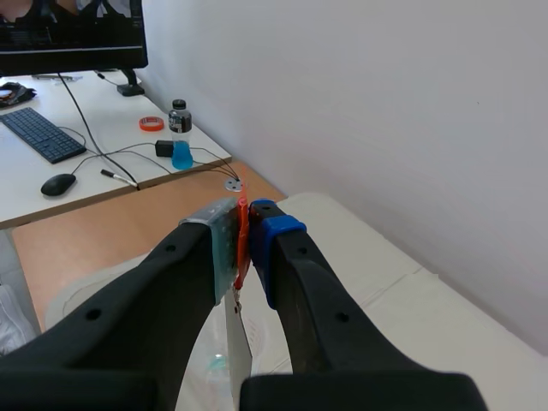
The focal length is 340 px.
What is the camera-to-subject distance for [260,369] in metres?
0.426

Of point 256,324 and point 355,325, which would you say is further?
point 256,324

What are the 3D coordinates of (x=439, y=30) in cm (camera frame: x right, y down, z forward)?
(28.0, -30.2, 57.6)

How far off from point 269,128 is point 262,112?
52mm

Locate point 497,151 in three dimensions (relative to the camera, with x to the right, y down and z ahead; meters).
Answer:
(0.376, -0.090, 0.568)

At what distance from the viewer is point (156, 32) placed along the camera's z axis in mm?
1401

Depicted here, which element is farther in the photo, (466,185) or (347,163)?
(347,163)

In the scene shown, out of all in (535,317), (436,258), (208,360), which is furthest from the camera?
(436,258)

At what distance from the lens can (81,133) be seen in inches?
47.75

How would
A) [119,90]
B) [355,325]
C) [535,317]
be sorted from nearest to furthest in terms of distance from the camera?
[355,325], [535,317], [119,90]

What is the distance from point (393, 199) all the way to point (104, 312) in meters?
0.766

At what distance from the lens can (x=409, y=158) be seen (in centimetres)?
70.3

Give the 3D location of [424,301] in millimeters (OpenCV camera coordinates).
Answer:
(236, 159, 540)

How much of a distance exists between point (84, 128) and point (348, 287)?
3.814 ft

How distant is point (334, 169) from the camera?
880 millimetres

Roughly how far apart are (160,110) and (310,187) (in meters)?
0.906

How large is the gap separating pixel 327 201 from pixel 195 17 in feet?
2.802

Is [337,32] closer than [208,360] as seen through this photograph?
No

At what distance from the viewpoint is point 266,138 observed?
106.2 cm

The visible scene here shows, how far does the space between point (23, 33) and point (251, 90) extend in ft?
2.550

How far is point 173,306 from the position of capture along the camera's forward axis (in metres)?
0.083

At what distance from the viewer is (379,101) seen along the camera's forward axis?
2.331ft

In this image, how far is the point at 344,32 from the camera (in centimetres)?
71.9
